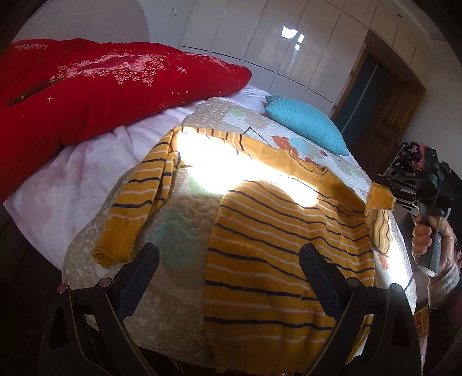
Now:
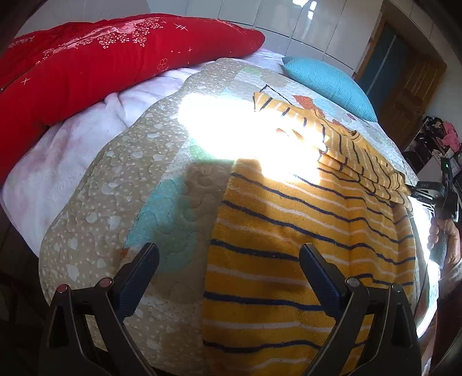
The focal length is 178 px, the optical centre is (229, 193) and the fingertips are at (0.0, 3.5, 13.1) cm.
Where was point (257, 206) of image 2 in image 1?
[238, 228]
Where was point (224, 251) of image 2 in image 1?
[217, 254]
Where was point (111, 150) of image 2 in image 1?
[127, 179]
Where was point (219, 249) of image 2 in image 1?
[214, 253]
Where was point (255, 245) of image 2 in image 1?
[238, 252]
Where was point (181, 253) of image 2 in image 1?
[188, 256]
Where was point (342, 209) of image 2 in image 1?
[304, 231]
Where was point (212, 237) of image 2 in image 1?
[208, 246]
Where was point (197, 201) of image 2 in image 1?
[197, 223]
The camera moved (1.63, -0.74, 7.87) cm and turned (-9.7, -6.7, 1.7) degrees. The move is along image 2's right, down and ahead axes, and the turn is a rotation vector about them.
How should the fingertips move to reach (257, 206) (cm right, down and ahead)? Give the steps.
Same point in image 1: (238, 228)
Lens distortion: small
Corrected for the turn = (238, 228) rotated by (9.7, 6.7, -1.7) degrees = (259, 197)
Disparity in y = 197 − 206 = -9 px, too small to triangulate
Depth ≈ 17.6 cm
Right of the camera = (x − centre x) × depth / focal length = (257 − 229) × 17.6 / 178 = 2.8 cm
Down from the camera = (y − centre y) × depth / focal length = (206 − 193) × 17.6 / 178 = 1.3 cm
From the fingertips = (right, down, depth) − fingertips = (2.8, 1.3, 17.6) − (0.0, 3.5, 13.1) = (2.8, -2.2, 4.5) cm
Is that point where the fingertips would close? no
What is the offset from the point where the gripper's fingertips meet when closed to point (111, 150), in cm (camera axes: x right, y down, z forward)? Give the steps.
Same point in image 1: (127, 179)
Lens distortion: too large to triangulate
Depth ≈ 18.5 cm
Right of the camera ≈ -15.1 cm
Down from the camera ≈ -5.5 cm
From the fingertips = (right, down, depth) − fingertips = (-15.1, -5.5, 18.5) − (0.0, 3.5, 13.1) = (-15.1, -9.0, 5.4) cm
Is that point where the fingertips would close? no
